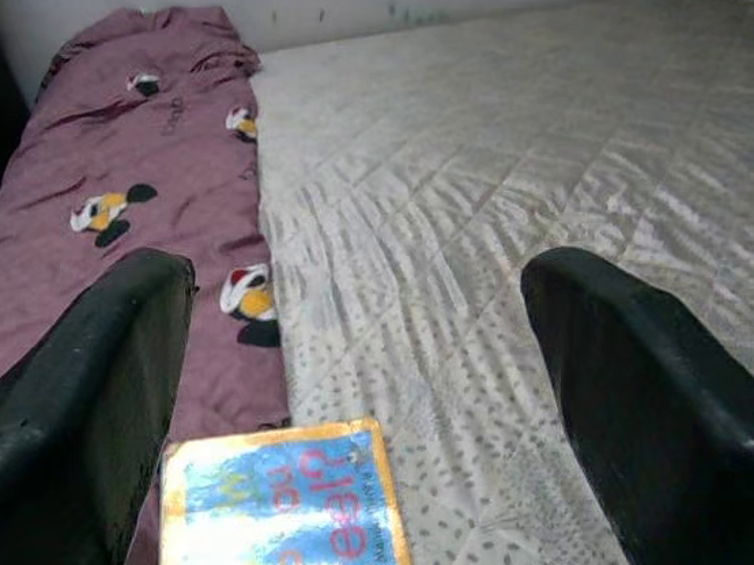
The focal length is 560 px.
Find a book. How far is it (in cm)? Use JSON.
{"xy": [282, 511], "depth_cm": 43.6}
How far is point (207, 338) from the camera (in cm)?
60.0
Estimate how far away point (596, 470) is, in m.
0.08
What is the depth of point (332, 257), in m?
0.72
